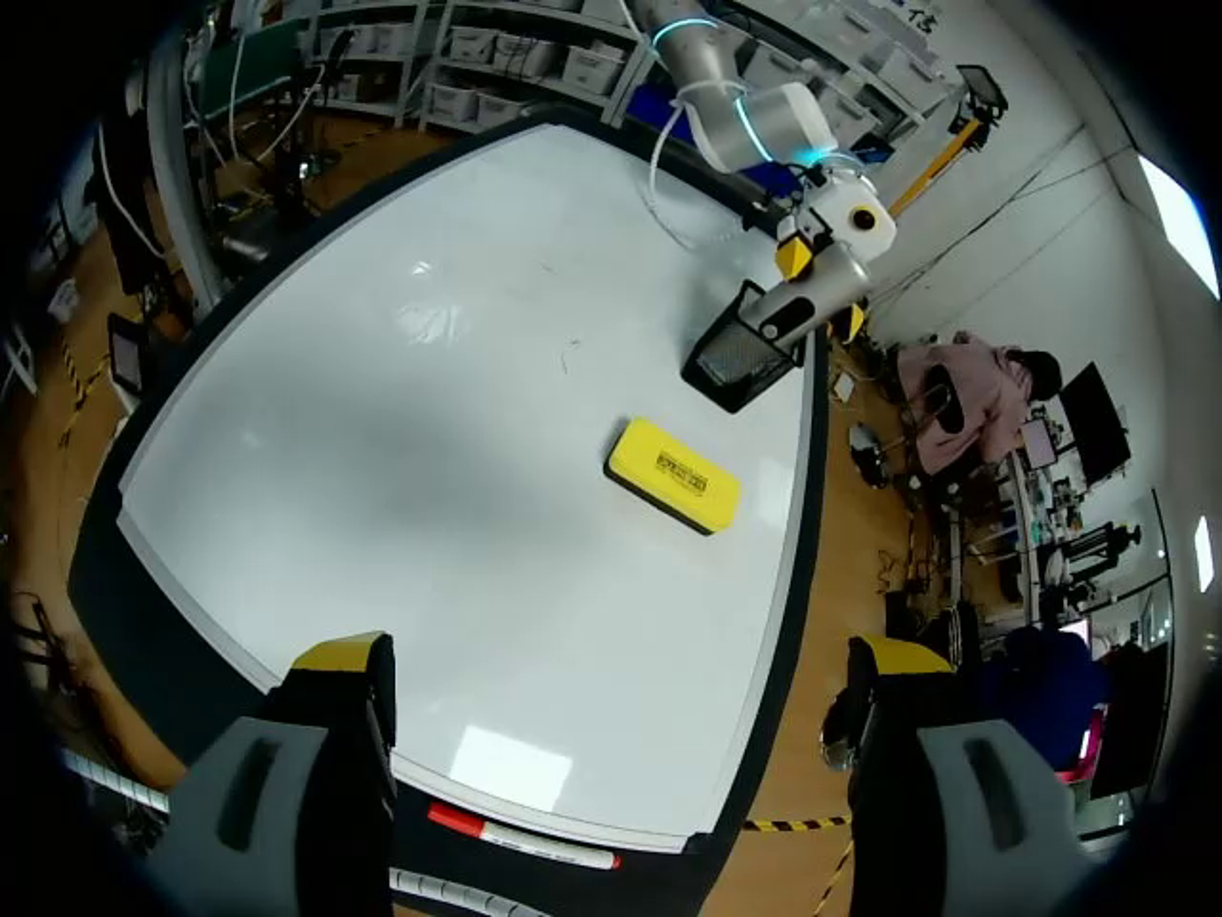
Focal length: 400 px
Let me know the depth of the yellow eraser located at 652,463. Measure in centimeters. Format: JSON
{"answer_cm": 30.9}
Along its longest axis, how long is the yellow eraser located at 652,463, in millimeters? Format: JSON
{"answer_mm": 113}
